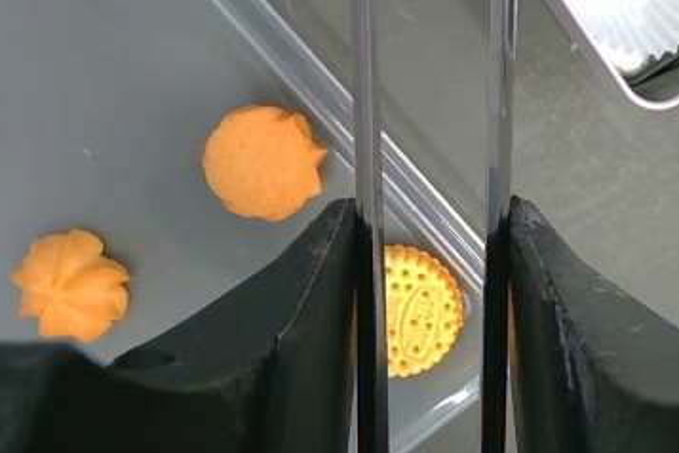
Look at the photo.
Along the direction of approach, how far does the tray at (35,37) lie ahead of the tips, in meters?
0.112 m

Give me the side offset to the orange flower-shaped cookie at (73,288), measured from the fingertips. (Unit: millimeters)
Left: 130 mm

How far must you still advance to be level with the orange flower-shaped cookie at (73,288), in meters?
0.044 m

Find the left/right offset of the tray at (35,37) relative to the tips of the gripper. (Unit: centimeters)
Left: 14.3 cm

